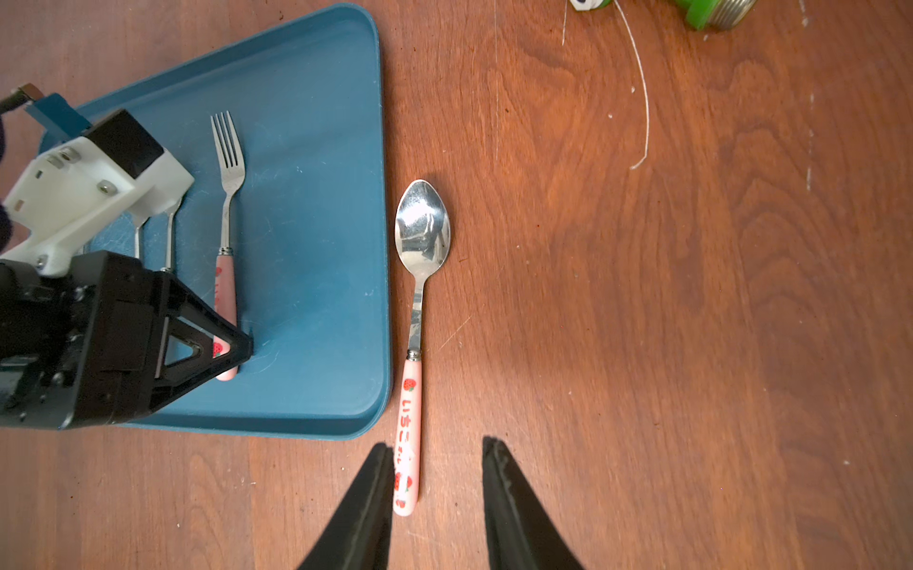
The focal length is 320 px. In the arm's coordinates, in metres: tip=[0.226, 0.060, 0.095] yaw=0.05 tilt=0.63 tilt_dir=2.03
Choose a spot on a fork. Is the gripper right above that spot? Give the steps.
Fork: pixel (229, 153)
Where the gripper would land: (485, 397)
Gap right in the image ~ -0.192 m
Gap up in the image ~ 0.154 m
Image right, in the arm's axes = (cos(yaw), sin(yaw)) = (cos(0.05), sin(0.05)) = (0.999, 0.050)
Image up, in the arm's axes = (-sin(yaw), cos(yaw)) = (-0.050, 0.999)
Move = gap right * image right + gap up * image up = -0.192 * (0.999, 0.050) + 0.154 * (-0.050, 0.999) = (-0.200, 0.144) m
Goal = tip + move = (0.226, 0.060) + (-0.200, 0.144) = (0.026, 0.204) m
Distance to move = sqrt((-0.200)**2 + 0.144**2) = 0.246 m
Lined up (within 0.02 m)? 0.246 >= 0.02, so no
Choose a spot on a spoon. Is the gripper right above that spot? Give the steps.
Spoon: pixel (423, 222)
Where the gripper would land: (485, 397)
Gap right in the image ~ -0.032 m
Gap up in the image ~ 0.089 m
Image right, in the arm's axes = (cos(yaw), sin(yaw)) = (cos(0.05), sin(0.05)) = (0.999, 0.050)
Image up, in the arm's axes = (-sin(yaw), cos(yaw)) = (-0.050, 0.999)
Move = gap right * image right + gap up * image up = -0.032 * (0.999, 0.050) + 0.089 * (-0.050, 0.999) = (-0.036, 0.087) m
Goal = tip + move = (0.226, 0.060) + (-0.036, 0.087) = (0.190, 0.147) m
Distance to move = sqrt((-0.036)**2 + 0.087**2) = 0.094 m
Lined up (within 0.02 m)? 0.094 >= 0.02, so no
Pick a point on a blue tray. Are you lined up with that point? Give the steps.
Blue tray: pixel (296, 80)
Where the gripper would land: (485, 397)
Gap right in the image ~ -0.134 m
Gap up in the image ~ 0.198 m
Image right, in the arm's axes = (cos(yaw), sin(yaw)) = (cos(0.05), sin(0.05)) = (0.999, 0.050)
Image up, in the arm's axes = (-sin(yaw), cos(yaw)) = (-0.050, 0.999)
Move = gap right * image right + gap up * image up = -0.134 * (0.999, 0.050) + 0.198 * (-0.050, 0.999) = (-0.144, 0.191) m
Goal = tip + move = (0.226, 0.060) + (-0.144, 0.191) = (0.082, 0.251) m
Distance to move = sqrt((-0.144)**2 + 0.191**2) = 0.239 m
Lined up (within 0.02 m)? 0.239 >= 0.02, so no
